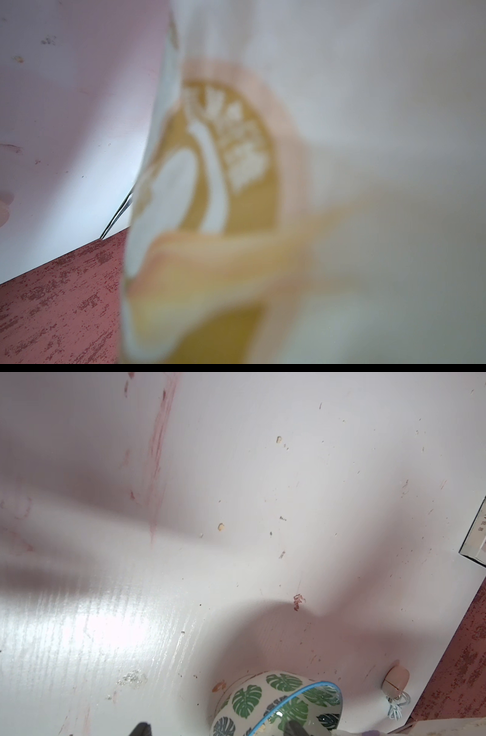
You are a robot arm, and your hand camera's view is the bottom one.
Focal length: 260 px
- distance left right from fingers to the computer mouse at (396,678)? Roughly is fine.
- right by 278mm
- How far in front of the tool tip does the computer mouse at (396,678) sit along the tool axis, ignoring sideways offset? Roughly is fine.
- around 232mm
